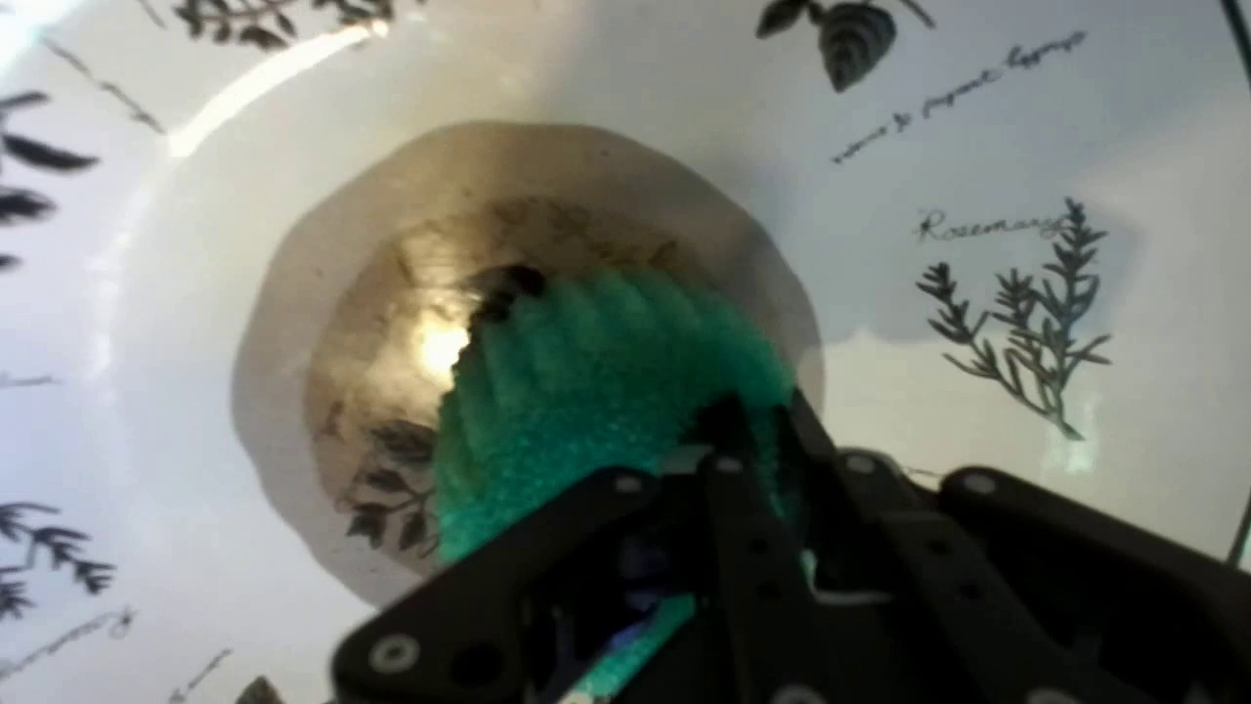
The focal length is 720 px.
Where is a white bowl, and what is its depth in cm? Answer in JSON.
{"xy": [219, 167], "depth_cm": 15.6}
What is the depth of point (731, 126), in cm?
16.3
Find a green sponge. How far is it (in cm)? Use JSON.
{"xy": [614, 353], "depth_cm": 14.3}
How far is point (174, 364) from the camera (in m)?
0.17
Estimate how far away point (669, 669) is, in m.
0.09
